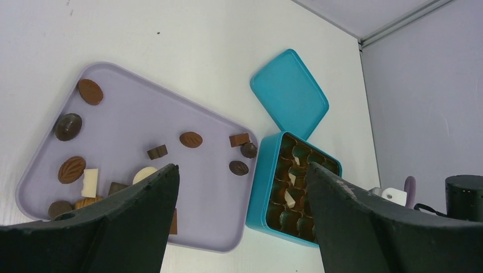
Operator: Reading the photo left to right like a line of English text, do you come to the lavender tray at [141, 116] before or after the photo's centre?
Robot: before
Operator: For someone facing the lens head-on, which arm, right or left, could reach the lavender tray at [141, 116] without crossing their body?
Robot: right
